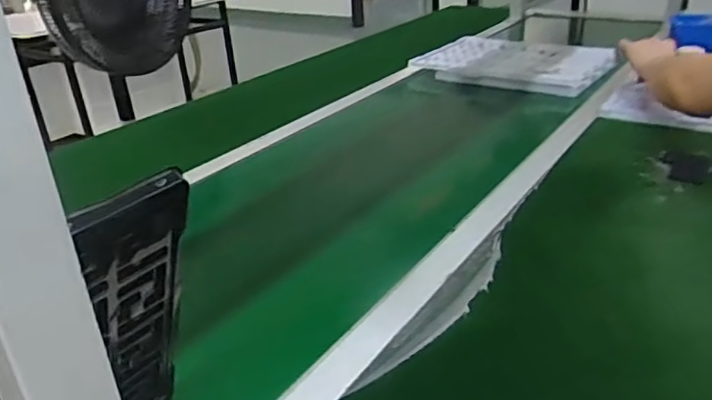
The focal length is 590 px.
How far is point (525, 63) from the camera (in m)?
1.285
